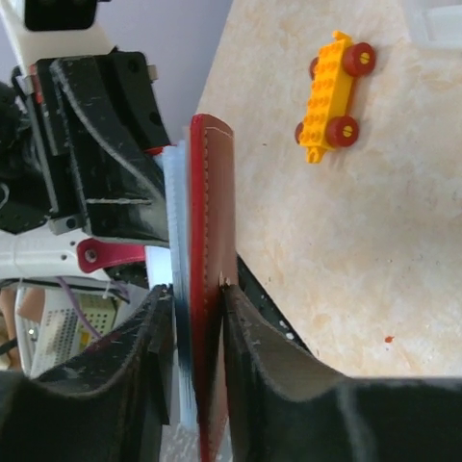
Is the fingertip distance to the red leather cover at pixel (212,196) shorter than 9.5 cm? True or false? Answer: True.
